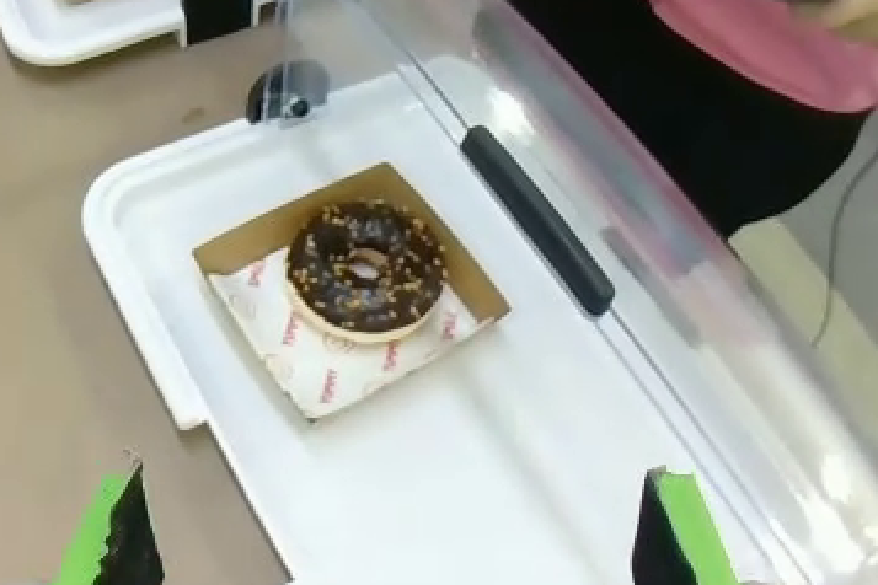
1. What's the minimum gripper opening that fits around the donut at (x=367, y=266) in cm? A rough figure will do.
9 centimetres
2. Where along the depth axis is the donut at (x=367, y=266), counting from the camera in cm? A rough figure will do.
53 centimetres
